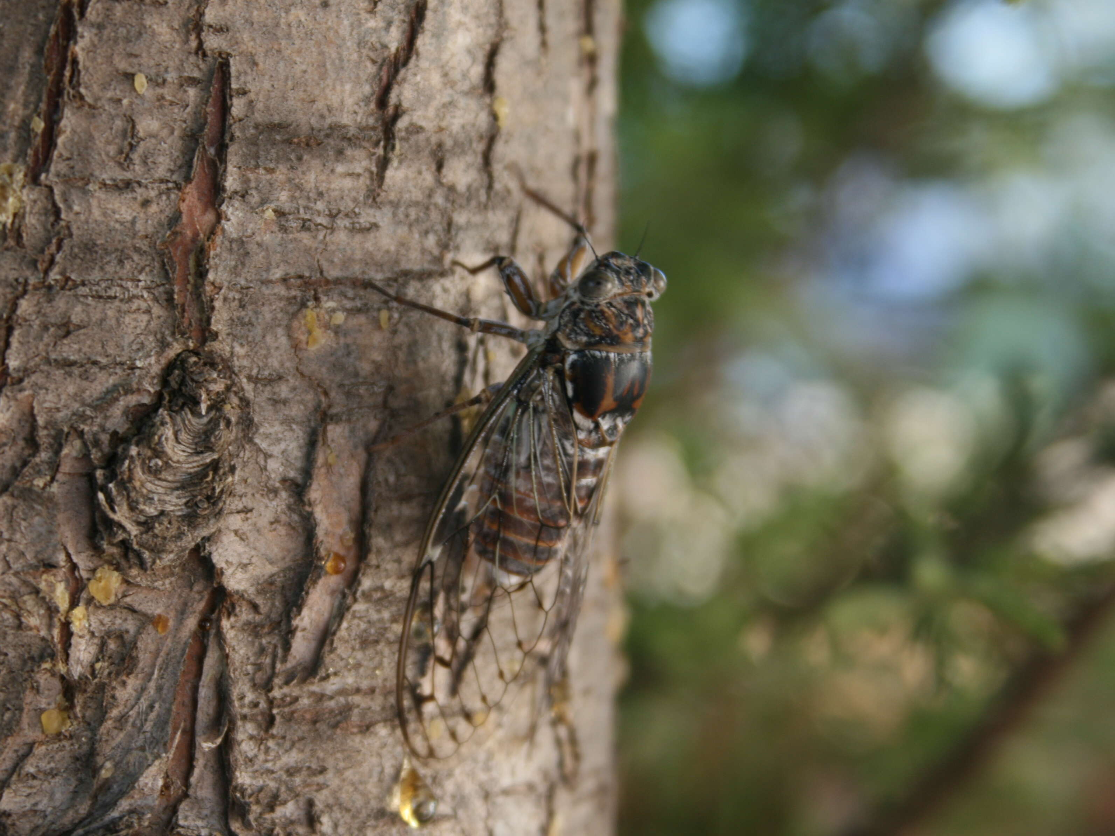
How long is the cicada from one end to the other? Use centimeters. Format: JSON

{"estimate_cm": 4.2}

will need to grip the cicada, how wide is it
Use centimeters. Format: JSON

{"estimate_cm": 1.2}

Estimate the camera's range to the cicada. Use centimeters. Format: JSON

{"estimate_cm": 9.4}

